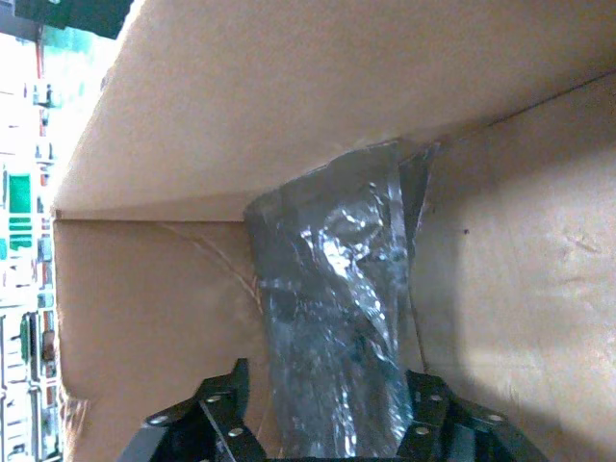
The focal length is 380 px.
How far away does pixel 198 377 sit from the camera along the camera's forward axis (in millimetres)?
243

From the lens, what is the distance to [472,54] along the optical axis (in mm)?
123

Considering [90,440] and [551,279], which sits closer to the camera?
[551,279]

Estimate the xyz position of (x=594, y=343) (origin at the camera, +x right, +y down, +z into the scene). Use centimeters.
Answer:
(11.6, 4.6, 14.9)

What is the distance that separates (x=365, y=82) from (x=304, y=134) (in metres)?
0.040

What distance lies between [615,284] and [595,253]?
13 millimetres

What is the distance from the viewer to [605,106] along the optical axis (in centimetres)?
14.7

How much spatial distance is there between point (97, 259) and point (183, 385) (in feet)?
0.307

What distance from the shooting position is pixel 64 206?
0.202m

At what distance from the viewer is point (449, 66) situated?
129 mm

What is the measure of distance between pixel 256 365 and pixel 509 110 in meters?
0.223

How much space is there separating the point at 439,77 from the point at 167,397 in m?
0.226

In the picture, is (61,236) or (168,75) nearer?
(168,75)

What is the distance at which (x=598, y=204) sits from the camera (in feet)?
0.488

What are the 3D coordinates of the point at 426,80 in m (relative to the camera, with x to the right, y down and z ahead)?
(0.044, -0.053, 0.135)

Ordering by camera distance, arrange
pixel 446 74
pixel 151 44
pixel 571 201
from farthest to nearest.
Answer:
pixel 571 201 > pixel 446 74 > pixel 151 44

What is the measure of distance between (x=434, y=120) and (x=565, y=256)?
0.080 m

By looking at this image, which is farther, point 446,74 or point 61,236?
point 61,236

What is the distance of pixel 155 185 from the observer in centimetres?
19.1

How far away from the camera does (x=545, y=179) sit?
0.164 meters

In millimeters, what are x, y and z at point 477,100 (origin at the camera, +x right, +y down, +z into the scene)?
(71, -53, 155)

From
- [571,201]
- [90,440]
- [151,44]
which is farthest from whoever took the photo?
[90,440]

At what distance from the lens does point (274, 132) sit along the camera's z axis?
15.6 cm
